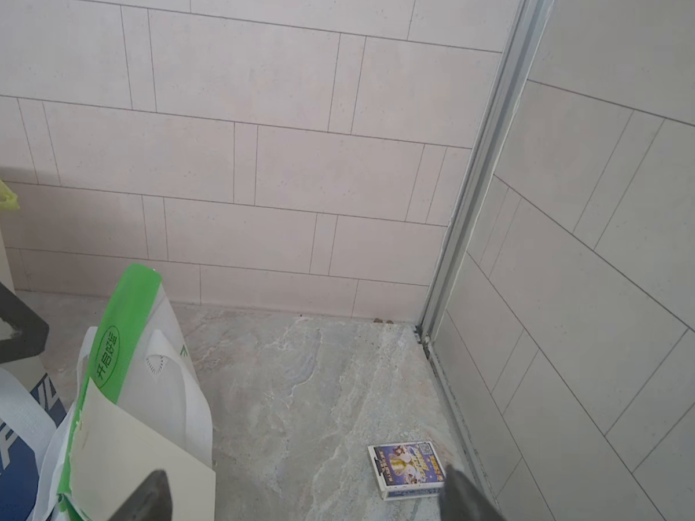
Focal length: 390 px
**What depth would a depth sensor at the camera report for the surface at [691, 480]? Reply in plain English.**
About 0.303 m from the camera.

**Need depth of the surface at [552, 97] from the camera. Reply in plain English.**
0.498 m or so.

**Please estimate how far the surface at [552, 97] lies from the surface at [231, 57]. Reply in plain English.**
Approximately 0.429 m.

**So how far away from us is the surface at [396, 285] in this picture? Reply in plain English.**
0.797 m from the camera.

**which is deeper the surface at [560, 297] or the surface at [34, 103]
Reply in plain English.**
The surface at [34, 103], I'd say.

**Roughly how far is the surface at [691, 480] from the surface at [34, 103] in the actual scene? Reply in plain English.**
Roughly 0.830 m.

